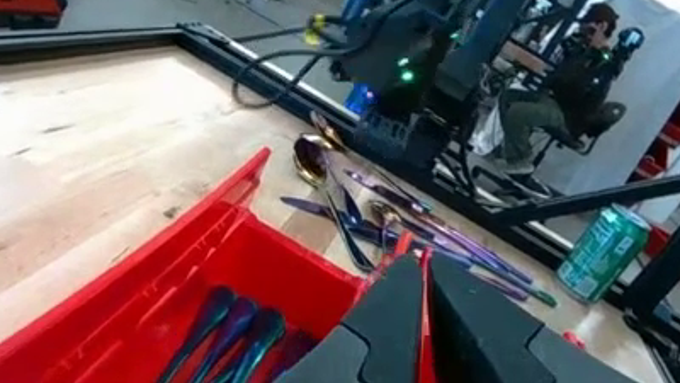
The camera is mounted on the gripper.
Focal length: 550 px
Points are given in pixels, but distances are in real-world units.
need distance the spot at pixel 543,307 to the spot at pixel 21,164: Measured in 3D, the distance from the spot at pixel 543,307 to the spot at pixel 21,164 is 54.1 cm.
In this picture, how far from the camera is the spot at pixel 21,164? The range from the camera to the spot at pixel 21,164 is 39.9 cm.
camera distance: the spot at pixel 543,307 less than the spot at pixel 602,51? Yes.
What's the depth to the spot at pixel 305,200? The range from the camera to the spot at pixel 305,200 is 56.8 cm.
